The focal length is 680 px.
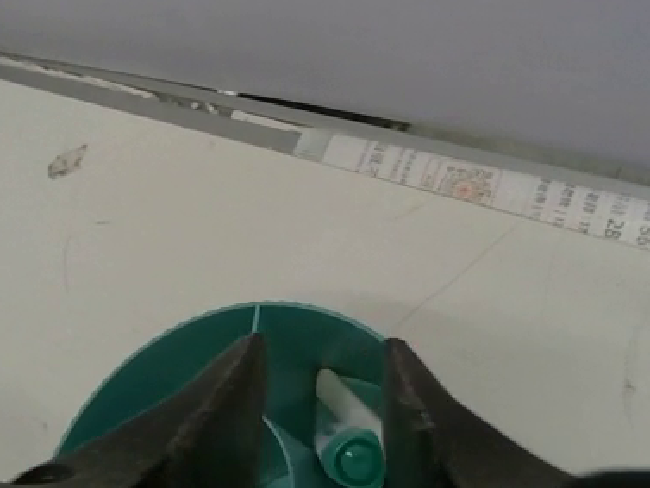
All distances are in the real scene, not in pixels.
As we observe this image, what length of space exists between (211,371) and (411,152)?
0.974 feet

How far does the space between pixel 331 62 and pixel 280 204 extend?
0.089 meters

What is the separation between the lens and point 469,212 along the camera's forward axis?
349 mm

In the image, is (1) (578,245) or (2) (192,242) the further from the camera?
(2) (192,242)

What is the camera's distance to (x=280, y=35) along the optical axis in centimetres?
40.5

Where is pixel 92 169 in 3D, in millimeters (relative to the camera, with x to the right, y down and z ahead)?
(-156, -49, 462)

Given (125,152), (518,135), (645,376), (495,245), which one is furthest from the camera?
(125,152)

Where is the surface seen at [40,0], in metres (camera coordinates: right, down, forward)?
(-0.207, -0.177, 0.507)

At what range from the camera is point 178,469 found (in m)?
0.084

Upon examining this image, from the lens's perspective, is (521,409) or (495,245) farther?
(495,245)

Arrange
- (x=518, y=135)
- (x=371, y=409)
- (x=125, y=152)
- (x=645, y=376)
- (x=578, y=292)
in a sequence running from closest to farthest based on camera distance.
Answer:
(x=371, y=409), (x=645, y=376), (x=578, y=292), (x=518, y=135), (x=125, y=152)

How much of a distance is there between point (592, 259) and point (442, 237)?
0.244 feet

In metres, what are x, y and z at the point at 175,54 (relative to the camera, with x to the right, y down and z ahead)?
(-0.104, -0.131, 0.481)

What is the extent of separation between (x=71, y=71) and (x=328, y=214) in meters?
0.298

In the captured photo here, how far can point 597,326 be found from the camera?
29.6 cm

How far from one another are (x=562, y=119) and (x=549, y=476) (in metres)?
0.304

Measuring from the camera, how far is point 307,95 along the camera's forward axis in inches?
17.63

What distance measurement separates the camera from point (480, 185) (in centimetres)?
36.9

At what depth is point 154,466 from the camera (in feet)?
0.259

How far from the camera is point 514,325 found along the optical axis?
1.013ft

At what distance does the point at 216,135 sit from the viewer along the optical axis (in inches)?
17.46
